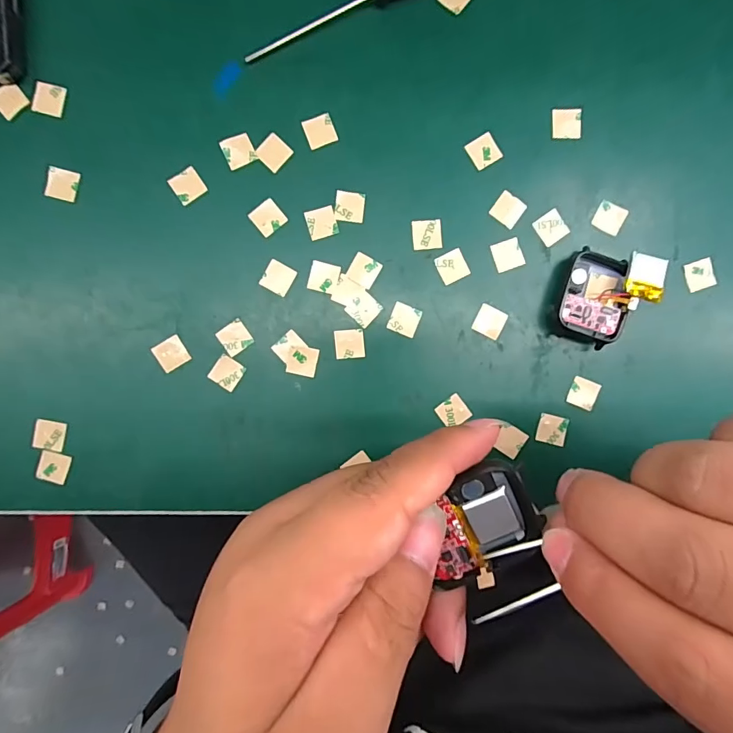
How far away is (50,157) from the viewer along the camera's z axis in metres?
0.228

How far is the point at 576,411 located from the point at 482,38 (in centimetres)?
20.6

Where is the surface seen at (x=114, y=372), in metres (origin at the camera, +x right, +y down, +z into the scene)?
(-0.135, 0.003, 0.231)

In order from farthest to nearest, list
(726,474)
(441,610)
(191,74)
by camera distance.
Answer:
(191,74), (441,610), (726,474)

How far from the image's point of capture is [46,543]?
0.814 m

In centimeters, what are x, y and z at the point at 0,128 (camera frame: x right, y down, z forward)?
(-19.3, -12.6, 22.7)

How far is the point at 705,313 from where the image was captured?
23.9 cm

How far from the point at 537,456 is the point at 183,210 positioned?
232 millimetres

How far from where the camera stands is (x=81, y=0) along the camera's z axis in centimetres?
22.4

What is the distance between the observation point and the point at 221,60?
22.6cm

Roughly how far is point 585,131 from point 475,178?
0.065m

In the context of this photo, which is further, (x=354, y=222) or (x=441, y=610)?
(x=354, y=222)

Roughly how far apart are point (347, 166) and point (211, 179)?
73 millimetres

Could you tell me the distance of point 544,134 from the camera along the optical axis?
23.3 cm

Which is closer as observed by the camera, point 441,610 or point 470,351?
point 441,610

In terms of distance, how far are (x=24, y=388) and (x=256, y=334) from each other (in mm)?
126

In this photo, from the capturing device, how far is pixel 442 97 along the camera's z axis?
23.1 centimetres

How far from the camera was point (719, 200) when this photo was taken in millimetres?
237

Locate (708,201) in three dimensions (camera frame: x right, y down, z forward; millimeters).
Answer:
(187, -90, 238)

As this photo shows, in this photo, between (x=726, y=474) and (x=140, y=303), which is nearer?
(x=726, y=474)

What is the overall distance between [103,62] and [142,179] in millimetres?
64

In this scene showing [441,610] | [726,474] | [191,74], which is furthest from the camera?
[191,74]

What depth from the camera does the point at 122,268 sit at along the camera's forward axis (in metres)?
0.229
